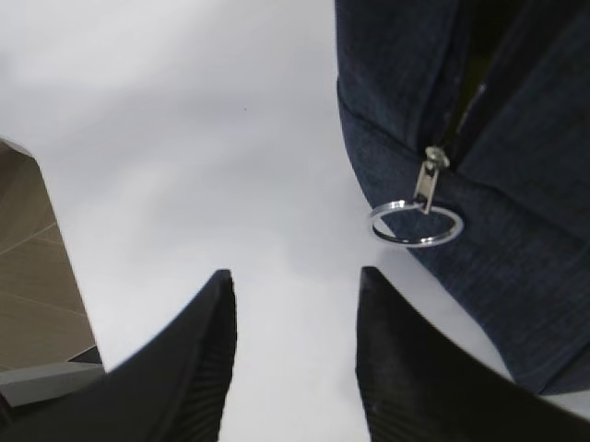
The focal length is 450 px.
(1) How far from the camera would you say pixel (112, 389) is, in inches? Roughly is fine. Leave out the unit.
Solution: 3
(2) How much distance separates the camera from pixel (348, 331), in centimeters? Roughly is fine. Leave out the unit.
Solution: 20
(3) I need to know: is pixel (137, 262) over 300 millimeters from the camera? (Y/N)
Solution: N
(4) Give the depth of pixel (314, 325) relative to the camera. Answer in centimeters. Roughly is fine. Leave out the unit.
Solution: 20
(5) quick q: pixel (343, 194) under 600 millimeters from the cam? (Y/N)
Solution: Y
